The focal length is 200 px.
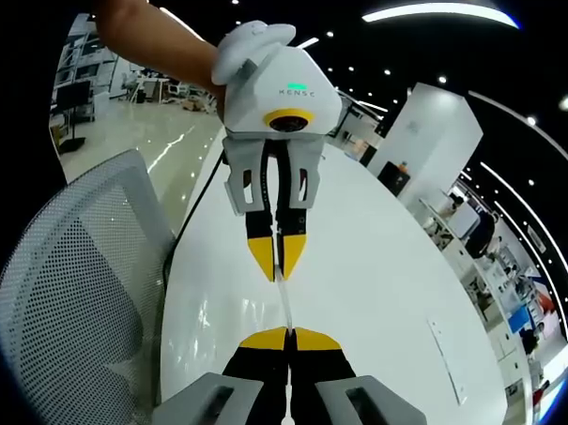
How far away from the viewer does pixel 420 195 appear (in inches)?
91.87

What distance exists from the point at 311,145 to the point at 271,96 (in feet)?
0.288

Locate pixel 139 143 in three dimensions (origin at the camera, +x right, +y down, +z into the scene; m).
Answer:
(-2.077, -1.065, 2.201)

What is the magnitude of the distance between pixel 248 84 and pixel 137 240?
0.811ft

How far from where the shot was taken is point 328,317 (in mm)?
284

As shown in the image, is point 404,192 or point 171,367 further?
point 404,192

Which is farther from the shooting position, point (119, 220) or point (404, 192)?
point (404, 192)

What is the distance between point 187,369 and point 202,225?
9.52 inches

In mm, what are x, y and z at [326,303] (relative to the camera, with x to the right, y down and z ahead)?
(72, 153, 307)

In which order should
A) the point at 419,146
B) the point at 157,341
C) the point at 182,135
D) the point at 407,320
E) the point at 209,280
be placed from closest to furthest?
the point at 157,341 < the point at 209,280 < the point at 407,320 < the point at 419,146 < the point at 182,135

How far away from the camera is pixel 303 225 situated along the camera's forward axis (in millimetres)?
181

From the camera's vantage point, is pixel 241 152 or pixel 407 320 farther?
pixel 407 320

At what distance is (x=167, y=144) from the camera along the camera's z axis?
244.8 centimetres

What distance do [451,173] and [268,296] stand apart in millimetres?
3238

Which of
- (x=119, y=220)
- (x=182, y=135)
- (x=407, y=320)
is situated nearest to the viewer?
(x=119, y=220)

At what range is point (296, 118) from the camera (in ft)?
0.319

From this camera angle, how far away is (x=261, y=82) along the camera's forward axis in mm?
81

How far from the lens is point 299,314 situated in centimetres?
27.0

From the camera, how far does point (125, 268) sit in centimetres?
18.1

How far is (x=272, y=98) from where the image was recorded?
0.279 ft

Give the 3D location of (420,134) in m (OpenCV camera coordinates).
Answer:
(1.930, -1.183, 2.224)

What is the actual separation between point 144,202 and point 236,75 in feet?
0.747

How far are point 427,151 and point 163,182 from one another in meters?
3.239
